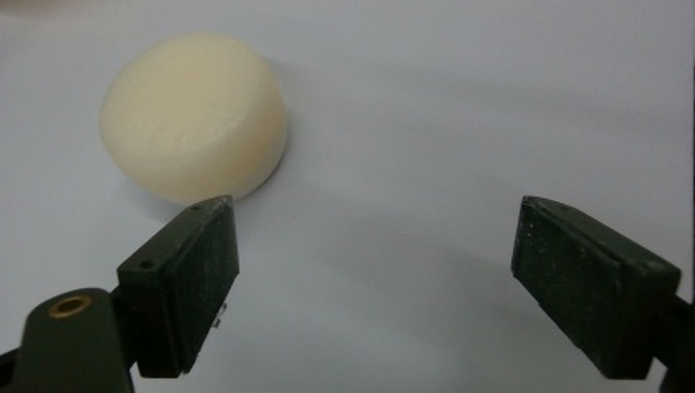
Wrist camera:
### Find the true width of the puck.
I'd put it at 6.5 cm.

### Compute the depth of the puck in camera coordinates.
It's roughly 11.9 cm from the lens.

